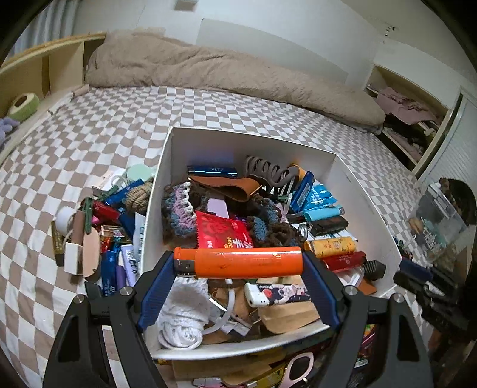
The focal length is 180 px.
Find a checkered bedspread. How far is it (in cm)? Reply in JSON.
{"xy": [106, 129], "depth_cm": 37.5}
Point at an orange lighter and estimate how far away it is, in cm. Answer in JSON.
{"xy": [222, 263], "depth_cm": 10.5}
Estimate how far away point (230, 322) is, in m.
0.145
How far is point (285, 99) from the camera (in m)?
0.833
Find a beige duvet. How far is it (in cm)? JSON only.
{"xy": [143, 61], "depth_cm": 56.0}
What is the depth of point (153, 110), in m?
0.491
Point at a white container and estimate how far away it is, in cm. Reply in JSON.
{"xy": [186, 146], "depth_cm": 25.8}
